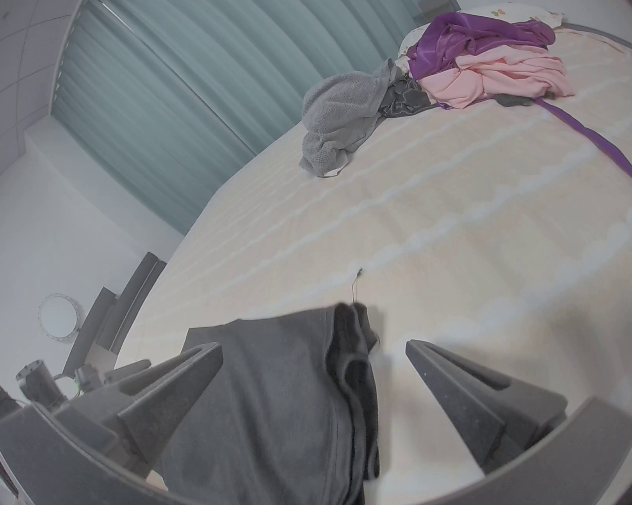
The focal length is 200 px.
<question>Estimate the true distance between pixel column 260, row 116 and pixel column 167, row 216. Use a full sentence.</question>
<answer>The direct distance between pixel column 260, row 116 and pixel column 167, row 216 works out to 173.2 cm.</answer>
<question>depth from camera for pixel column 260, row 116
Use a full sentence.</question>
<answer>Relative to the camera, pixel column 260, row 116 sits at a depth of 129.2 cm.</answer>
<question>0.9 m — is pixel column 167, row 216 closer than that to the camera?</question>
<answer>no</answer>
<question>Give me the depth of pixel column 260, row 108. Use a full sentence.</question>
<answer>Relative to the camera, pixel column 260, row 108 sits at a depth of 124.5 cm.</answer>
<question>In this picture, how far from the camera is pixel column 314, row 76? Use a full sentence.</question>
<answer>The range from the camera to pixel column 314, row 76 is 107.0 cm.</answer>
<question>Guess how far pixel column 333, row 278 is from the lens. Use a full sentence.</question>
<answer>In this image, the depth of pixel column 333, row 278 is roughly 18.8 cm.</answer>
